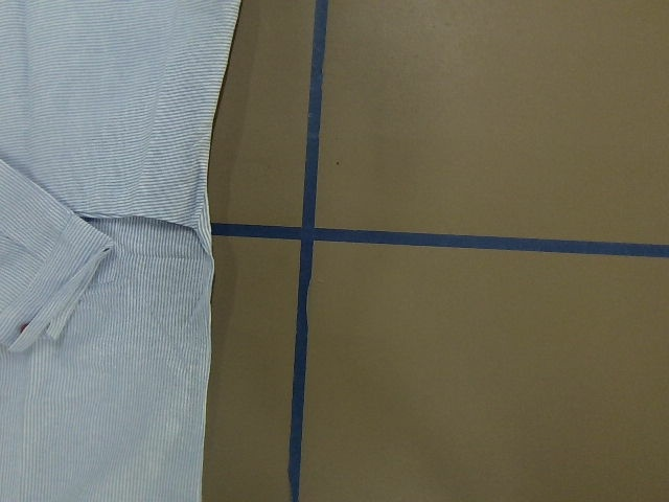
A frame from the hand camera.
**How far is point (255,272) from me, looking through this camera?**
38.5 centimeters

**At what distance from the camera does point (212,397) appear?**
38.7 centimeters

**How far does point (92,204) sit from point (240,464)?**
23.9 centimeters

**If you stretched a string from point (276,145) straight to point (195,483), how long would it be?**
27.7 centimeters

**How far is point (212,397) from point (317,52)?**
28.7 centimeters

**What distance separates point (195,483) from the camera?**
38.6 centimeters

